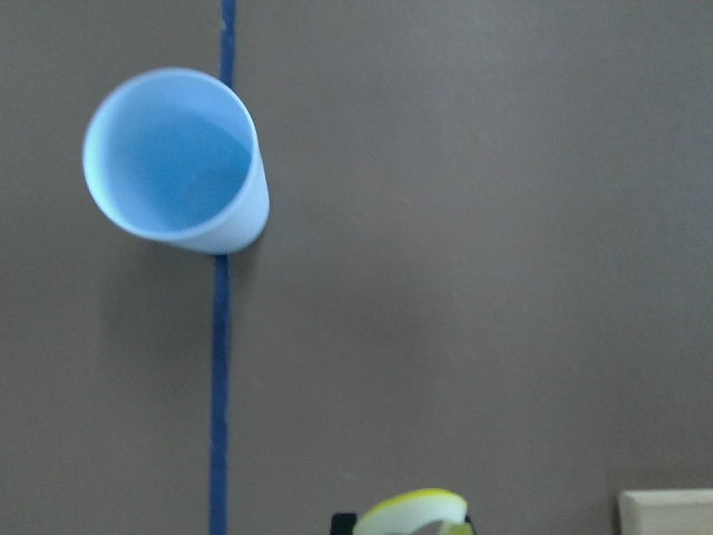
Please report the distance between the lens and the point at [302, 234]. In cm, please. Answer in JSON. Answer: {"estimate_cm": 30.3}
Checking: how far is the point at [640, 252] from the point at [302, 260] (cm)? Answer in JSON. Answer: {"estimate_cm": 19.5}
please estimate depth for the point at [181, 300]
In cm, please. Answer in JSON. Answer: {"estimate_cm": 29.6}
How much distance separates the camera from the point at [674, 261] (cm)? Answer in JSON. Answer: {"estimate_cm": 29.6}
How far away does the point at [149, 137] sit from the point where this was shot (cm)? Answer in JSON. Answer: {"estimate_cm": 25.9}
